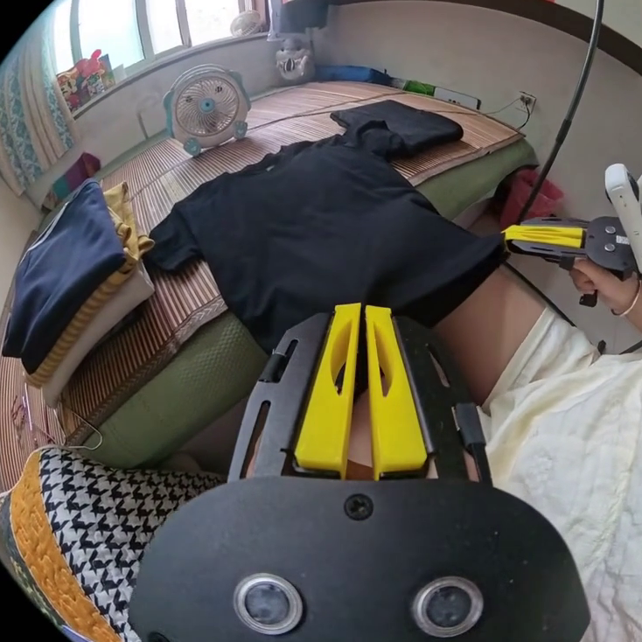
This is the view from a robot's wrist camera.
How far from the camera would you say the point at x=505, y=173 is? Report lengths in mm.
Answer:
682 mm, roughly.
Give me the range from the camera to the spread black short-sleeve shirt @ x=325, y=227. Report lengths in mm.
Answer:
428 mm from the camera.
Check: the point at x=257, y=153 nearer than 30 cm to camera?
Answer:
no
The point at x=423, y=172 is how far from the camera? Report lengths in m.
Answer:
Maybe 0.523 m.
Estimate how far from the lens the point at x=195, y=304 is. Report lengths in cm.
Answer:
The depth is 39.5 cm.
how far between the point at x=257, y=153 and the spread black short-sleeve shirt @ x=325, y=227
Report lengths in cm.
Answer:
Straight line: 47.5 cm.
